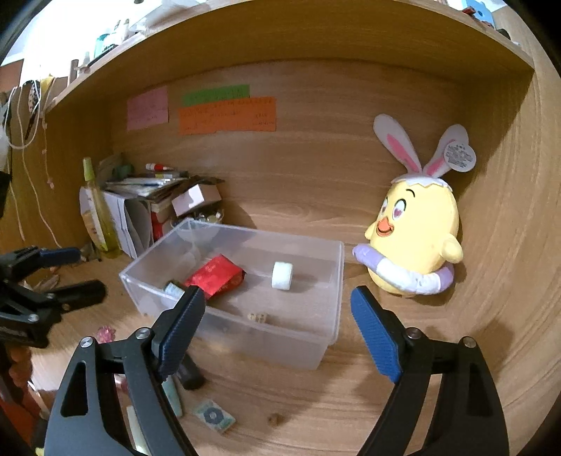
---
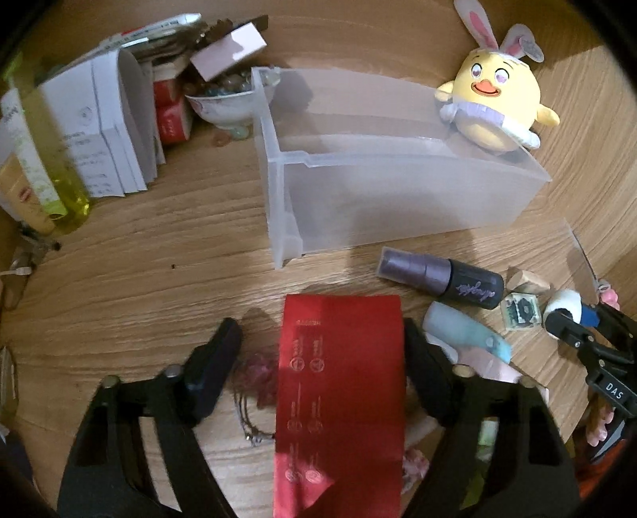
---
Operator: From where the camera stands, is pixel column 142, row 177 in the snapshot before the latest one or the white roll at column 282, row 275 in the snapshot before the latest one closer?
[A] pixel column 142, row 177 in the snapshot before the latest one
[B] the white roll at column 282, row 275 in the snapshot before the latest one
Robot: B
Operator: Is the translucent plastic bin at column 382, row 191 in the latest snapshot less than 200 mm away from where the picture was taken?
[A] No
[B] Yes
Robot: B
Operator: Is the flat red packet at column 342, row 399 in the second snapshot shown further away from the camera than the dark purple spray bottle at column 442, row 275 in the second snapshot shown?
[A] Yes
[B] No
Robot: B
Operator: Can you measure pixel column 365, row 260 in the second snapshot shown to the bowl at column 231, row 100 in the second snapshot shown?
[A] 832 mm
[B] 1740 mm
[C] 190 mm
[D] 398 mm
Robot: C
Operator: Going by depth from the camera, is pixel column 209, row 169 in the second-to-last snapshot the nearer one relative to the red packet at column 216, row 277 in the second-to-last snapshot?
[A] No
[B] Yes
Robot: A
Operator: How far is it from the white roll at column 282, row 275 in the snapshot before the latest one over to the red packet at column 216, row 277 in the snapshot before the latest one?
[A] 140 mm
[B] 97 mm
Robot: B
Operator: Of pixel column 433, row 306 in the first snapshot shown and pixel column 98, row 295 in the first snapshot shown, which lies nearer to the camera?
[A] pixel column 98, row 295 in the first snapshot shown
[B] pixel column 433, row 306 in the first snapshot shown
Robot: A
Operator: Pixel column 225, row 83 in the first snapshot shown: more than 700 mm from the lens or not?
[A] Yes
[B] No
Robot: B
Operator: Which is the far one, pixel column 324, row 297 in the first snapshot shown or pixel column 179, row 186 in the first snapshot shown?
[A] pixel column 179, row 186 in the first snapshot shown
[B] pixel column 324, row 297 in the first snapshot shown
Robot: A
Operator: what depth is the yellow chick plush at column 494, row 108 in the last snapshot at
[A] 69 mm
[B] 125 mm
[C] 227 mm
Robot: C
